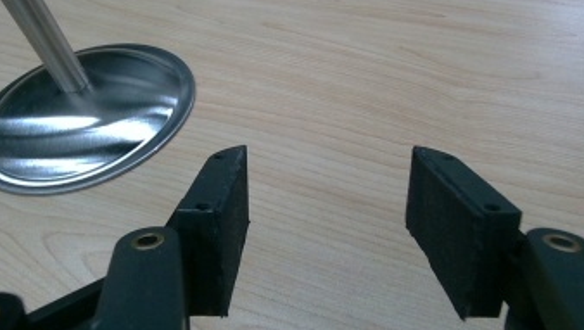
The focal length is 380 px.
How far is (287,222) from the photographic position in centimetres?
19.3

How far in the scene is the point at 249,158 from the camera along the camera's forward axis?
0.222 m

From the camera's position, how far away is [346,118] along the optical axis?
238 millimetres

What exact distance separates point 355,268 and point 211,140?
11.6 cm

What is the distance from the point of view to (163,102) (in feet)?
0.823

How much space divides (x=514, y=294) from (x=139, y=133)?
0.710 ft

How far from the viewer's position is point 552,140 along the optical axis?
0.712 ft

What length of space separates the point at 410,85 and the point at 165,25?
0.215m

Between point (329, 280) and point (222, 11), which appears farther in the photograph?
point (222, 11)

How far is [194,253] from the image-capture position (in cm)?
7.5

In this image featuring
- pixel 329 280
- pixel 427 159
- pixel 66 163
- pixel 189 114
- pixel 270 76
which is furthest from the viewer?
pixel 270 76

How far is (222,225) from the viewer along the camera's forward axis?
7.4 cm

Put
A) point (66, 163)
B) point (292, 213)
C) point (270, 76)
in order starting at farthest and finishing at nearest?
point (270, 76) > point (66, 163) > point (292, 213)

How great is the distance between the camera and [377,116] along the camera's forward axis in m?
0.238

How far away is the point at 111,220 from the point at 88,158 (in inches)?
1.87

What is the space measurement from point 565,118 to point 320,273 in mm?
183

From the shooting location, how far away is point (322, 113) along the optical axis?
24.2cm

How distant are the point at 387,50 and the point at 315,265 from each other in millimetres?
180

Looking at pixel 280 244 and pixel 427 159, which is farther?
pixel 280 244

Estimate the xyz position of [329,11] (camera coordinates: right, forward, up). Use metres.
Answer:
(0.033, 0.322, 0.135)

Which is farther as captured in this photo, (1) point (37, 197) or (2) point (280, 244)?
(1) point (37, 197)

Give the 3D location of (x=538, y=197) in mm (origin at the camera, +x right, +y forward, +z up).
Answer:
(128, 193, -17)

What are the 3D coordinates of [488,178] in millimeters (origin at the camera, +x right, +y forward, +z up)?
(107, 202, -7)
